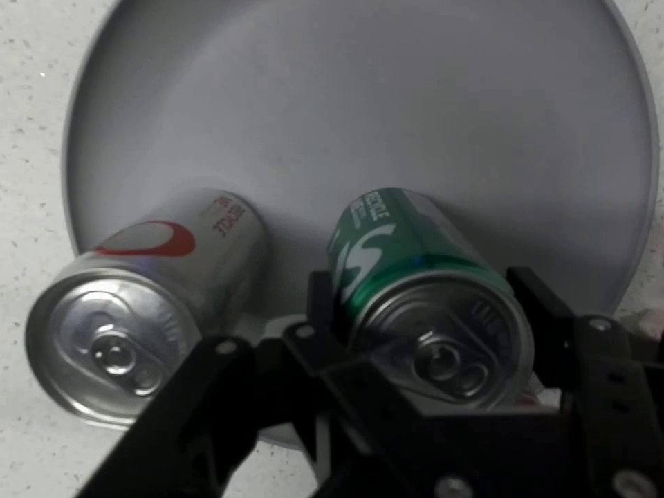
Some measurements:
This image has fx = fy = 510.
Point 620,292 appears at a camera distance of 24.5 centimetres.
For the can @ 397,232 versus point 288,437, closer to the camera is the can @ 397,232.
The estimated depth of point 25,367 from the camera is 27.0 centimetres.
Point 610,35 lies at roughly 21.6 centimetres from the camera.
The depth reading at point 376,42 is 22.0 centimetres.
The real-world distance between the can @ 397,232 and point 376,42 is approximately 10.2 centimetres.
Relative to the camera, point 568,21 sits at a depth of 21.5 centimetres.
